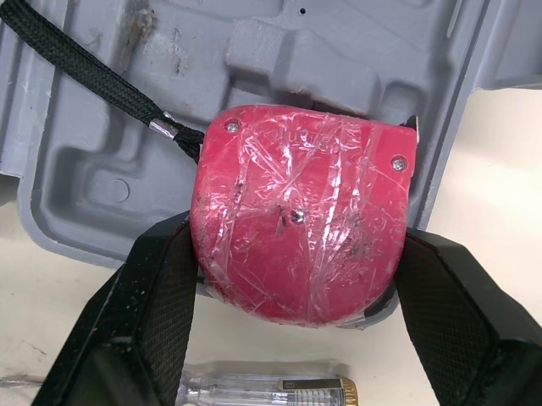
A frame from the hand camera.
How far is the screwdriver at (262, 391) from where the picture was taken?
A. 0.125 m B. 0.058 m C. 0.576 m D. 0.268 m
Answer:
A
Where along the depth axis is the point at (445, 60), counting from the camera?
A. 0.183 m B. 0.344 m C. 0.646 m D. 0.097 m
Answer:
D
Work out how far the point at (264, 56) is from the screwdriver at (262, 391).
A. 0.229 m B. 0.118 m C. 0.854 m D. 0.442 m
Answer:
B
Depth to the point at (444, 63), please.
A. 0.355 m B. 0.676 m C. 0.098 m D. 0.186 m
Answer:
C
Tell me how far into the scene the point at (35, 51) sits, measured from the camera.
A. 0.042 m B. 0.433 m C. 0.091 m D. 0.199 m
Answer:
C
